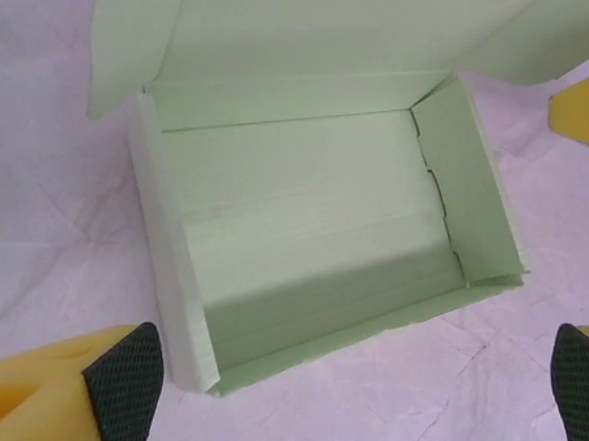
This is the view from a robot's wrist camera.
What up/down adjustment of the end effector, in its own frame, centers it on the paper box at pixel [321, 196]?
down 4.9 centimeters

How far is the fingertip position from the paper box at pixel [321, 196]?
15.0 centimeters

